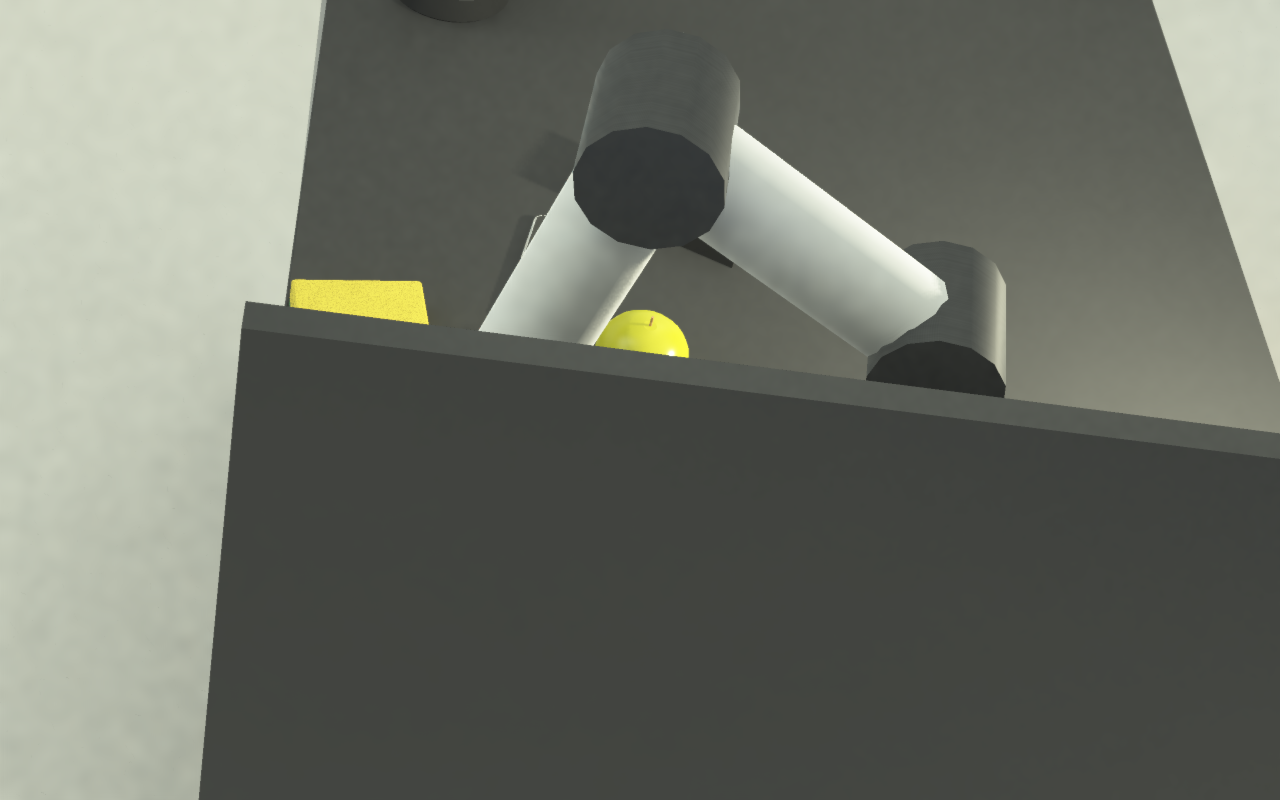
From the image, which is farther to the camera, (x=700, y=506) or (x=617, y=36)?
(x=617, y=36)

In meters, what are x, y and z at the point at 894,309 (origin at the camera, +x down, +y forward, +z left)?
(-0.056, 1.265, -0.157)

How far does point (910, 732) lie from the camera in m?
1.316

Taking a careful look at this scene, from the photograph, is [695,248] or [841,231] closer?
[841,231]

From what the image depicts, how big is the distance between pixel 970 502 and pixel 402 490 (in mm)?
318

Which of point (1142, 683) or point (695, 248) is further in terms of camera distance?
point (695, 248)

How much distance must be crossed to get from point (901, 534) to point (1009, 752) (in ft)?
0.792

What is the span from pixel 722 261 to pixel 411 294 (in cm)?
31.8

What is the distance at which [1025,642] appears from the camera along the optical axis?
1249 mm

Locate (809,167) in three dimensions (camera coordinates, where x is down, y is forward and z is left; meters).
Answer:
(-0.235, 2.072, -0.171)

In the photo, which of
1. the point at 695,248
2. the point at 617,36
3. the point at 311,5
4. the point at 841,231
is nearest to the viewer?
the point at 841,231

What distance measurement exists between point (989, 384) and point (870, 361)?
75mm

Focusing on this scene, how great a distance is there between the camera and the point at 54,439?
2642mm

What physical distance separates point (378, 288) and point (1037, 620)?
0.758 meters

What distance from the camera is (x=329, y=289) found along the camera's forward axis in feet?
5.815

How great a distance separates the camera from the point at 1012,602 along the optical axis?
1220 mm

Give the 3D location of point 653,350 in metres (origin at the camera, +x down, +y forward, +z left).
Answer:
(-0.042, 1.742, -0.011)

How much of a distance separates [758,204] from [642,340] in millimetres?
545

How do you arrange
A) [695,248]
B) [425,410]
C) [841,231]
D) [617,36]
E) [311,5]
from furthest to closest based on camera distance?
[311,5] → [617,36] → [695,248] → [841,231] → [425,410]

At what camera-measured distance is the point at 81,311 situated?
2.805 m

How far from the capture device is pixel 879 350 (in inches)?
50.57

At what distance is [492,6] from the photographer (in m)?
2.121

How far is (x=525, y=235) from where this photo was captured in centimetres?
191.5
